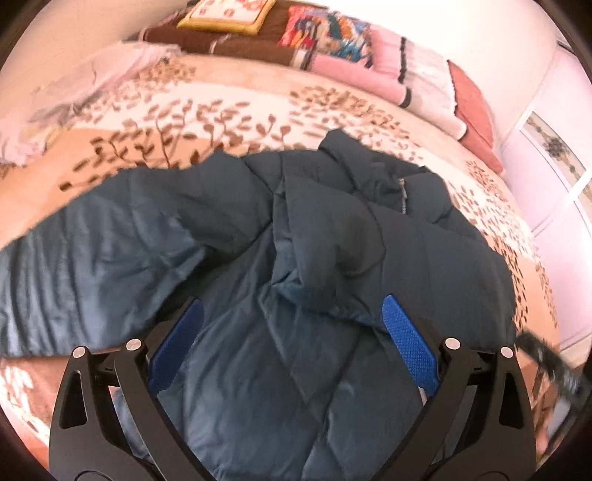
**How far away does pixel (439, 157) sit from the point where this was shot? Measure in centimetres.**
50.9 cm

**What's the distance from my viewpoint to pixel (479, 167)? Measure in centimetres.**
65.7 cm

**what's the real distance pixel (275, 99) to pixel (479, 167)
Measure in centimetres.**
83.6 cm

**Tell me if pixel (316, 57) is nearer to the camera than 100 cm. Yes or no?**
yes

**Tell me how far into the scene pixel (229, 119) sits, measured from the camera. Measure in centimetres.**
33.8 cm

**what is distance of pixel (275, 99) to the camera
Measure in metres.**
0.427 m

